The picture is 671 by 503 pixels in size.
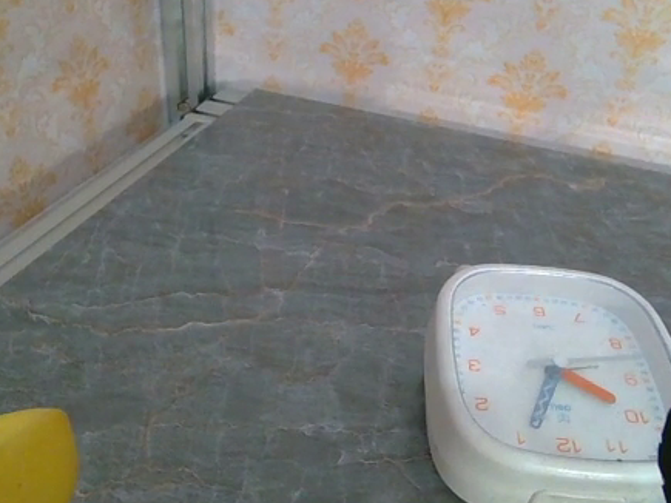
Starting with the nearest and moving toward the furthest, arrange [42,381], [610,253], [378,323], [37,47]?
[42,381]
[378,323]
[610,253]
[37,47]

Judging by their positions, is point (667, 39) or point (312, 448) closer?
point (312, 448)

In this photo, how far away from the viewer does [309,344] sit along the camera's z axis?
0.904ft

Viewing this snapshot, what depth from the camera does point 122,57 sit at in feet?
1.524

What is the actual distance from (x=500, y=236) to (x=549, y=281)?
111 millimetres

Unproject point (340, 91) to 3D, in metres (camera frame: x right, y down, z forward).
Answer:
(0.004, -0.138, 0.515)

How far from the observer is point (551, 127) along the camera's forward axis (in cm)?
47.4

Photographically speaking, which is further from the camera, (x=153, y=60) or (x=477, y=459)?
(x=153, y=60)

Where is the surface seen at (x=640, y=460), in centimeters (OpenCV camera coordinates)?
(9.8, 6.7, 19.4)

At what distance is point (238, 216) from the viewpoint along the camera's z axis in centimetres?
35.5

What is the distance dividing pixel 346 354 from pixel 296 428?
0.044 metres

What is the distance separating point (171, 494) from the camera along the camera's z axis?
0.705 ft

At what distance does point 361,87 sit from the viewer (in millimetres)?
507

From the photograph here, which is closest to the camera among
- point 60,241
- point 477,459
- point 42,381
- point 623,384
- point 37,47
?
point 477,459

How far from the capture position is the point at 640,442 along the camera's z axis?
8.10 inches

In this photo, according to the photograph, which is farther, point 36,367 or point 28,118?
point 28,118

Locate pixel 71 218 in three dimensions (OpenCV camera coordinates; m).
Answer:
(-0.148, -0.019, 0.342)

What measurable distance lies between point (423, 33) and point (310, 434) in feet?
1.128

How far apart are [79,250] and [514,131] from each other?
336 mm

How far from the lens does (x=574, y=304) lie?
0.814ft

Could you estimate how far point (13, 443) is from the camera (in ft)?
0.280

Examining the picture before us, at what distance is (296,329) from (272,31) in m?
0.316

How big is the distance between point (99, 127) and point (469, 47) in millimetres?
293
